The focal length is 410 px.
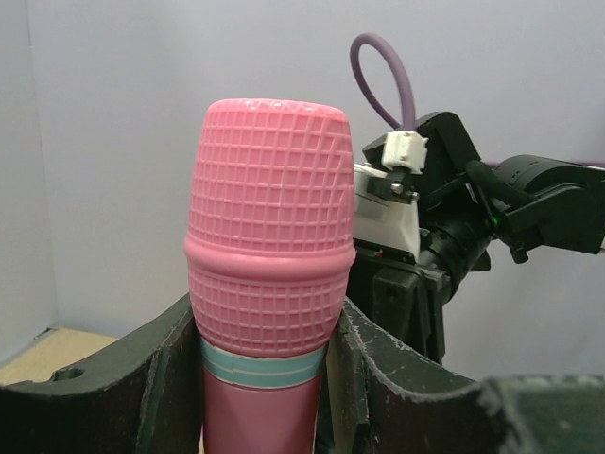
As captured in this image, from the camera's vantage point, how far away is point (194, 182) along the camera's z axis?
0.103 meters

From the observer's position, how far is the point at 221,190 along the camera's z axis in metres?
0.096

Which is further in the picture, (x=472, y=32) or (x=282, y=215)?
(x=472, y=32)

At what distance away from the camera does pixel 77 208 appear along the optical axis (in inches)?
28.90

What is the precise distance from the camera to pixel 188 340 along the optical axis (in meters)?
0.096

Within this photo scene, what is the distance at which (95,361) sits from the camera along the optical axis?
77 millimetres

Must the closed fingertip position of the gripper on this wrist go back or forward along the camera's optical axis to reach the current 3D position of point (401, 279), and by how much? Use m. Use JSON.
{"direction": "forward", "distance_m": 0.074}

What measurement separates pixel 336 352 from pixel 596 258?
65.3cm

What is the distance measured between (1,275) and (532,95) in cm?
86.3

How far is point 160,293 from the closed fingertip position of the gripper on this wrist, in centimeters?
66.2

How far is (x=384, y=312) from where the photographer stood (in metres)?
0.228

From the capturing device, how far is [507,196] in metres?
0.291

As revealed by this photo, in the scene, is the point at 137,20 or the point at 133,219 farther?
the point at 133,219

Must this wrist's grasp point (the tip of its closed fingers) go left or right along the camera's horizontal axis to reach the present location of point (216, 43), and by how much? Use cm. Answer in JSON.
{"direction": "left", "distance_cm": 12.0}

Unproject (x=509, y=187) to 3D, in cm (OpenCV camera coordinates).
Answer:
(14.7, -2.8, 29.3)

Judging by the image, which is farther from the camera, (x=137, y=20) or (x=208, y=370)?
(x=137, y=20)

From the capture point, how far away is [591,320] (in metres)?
0.626

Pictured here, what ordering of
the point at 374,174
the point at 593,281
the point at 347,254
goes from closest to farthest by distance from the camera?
the point at 347,254 < the point at 374,174 < the point at 593,281

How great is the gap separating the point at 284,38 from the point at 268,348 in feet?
1.924

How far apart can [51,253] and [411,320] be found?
77.1 cm

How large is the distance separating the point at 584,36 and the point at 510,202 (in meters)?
0.397

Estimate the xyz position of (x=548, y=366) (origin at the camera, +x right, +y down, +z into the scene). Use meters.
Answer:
(0.397, 0.225, 0.658)

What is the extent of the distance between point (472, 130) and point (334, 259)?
0.556 meters

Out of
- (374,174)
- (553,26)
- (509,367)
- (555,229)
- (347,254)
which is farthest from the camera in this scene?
(509,367)

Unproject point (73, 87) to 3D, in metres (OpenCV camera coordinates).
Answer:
(-0.388, -0.236, 0.672)

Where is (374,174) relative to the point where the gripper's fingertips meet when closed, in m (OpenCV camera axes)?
(0.050, -0.053, 0.068)

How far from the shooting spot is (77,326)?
0.806 m
